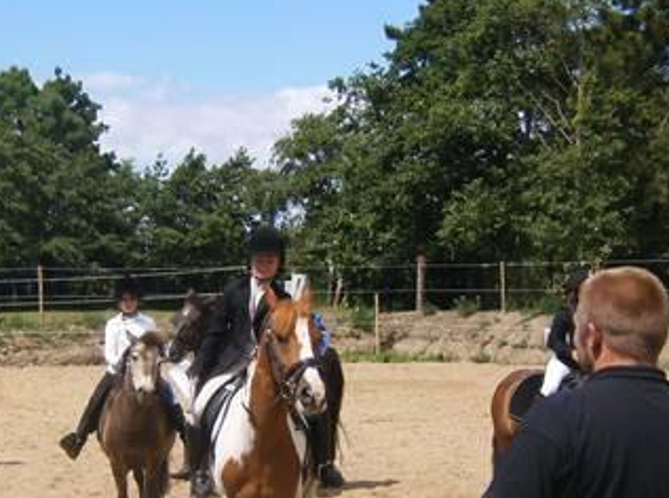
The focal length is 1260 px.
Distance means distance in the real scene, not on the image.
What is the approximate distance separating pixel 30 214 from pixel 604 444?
128 feet

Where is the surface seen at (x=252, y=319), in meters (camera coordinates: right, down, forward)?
(-0.58, 0.49, 8.77)

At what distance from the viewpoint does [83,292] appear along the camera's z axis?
38.9 m

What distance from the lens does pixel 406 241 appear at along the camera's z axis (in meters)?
38.7

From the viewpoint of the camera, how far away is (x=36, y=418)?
60.2 feet

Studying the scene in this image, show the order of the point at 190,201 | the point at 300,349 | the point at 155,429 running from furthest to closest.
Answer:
the point at 190,201
the point at 155,429
the point at 300,349

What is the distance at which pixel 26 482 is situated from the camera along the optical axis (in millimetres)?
13405

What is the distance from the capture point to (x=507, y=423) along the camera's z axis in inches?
357

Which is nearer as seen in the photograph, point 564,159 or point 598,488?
point 598,488

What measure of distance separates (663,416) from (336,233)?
36213 mm

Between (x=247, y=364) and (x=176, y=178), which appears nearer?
(x=247, y=364)

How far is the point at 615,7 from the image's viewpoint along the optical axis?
4057 centimetres

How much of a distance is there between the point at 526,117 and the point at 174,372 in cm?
3084

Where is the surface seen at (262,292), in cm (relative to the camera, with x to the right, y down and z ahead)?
(-50, 30, 866)

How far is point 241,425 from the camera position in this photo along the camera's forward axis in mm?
7814

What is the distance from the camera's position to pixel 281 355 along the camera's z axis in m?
7.41

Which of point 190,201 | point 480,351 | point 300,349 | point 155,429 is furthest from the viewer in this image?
point 190,201

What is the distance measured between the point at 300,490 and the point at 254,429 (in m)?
0.60

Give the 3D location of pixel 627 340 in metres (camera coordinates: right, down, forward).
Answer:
(0.82, 0.26, 3.55)

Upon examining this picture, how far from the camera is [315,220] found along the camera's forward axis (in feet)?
143

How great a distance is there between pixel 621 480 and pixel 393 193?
35.0 meters

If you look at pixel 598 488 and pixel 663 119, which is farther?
pixel 663 119

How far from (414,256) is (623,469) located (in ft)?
116
